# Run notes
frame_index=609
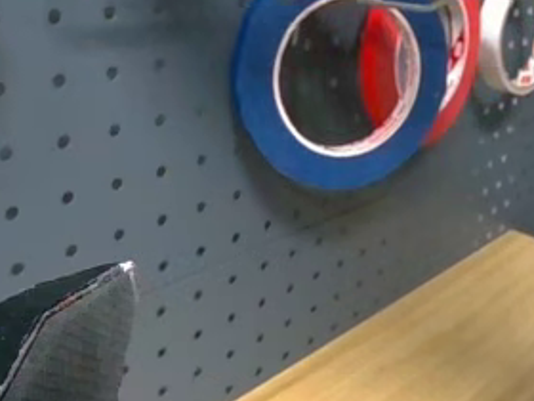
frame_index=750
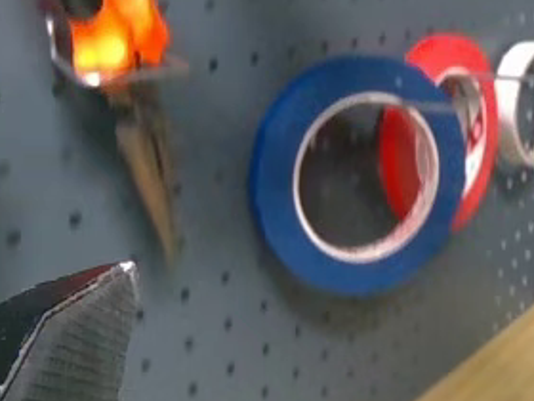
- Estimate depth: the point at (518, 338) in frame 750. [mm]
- 583 mm
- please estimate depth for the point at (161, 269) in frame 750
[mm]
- 325 mm
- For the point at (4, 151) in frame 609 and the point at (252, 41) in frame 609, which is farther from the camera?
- the point at (252, 41) in frame 609
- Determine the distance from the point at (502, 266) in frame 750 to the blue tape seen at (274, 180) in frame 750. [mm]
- 314 mm
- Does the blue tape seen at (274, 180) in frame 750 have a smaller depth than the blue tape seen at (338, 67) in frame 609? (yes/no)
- yes
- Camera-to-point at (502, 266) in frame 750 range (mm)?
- 580 mm
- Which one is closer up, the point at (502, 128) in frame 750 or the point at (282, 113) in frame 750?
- the point at (282, 113) in frame 750
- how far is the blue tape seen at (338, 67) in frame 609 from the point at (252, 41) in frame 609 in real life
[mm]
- 87 mm
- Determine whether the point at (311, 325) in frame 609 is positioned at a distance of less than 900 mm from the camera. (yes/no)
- yes
